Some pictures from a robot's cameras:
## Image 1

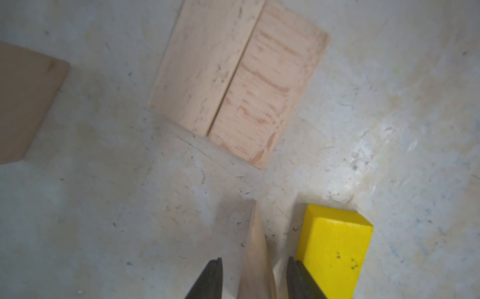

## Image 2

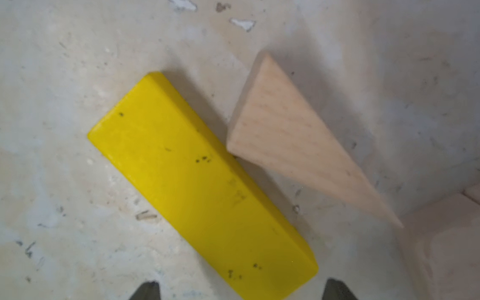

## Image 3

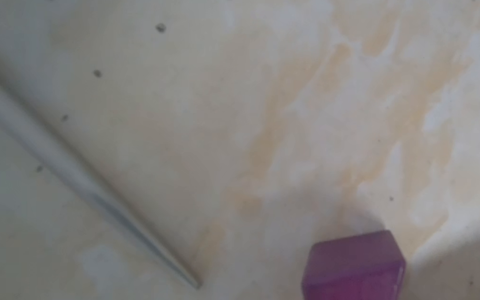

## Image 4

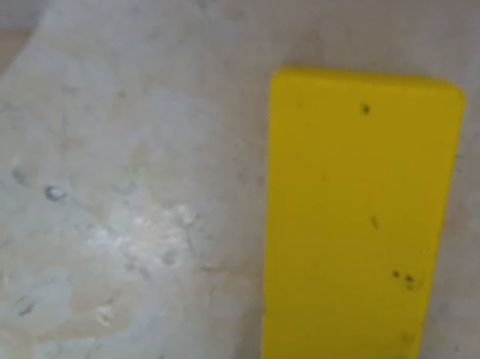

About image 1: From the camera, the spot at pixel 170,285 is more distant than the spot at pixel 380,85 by 2.8 cm.
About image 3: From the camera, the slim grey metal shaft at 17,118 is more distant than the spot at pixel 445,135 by 2.5 cm.
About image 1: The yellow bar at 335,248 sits 8.1 cm from the camera.
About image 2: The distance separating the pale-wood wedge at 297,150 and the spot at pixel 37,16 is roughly 9.6 cm.
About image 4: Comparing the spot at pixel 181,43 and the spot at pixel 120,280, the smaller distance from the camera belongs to the spot at pixel 181,43.
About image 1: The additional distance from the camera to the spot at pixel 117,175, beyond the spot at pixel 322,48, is 2.8 cm.
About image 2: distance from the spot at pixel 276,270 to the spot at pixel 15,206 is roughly 10.3 cm
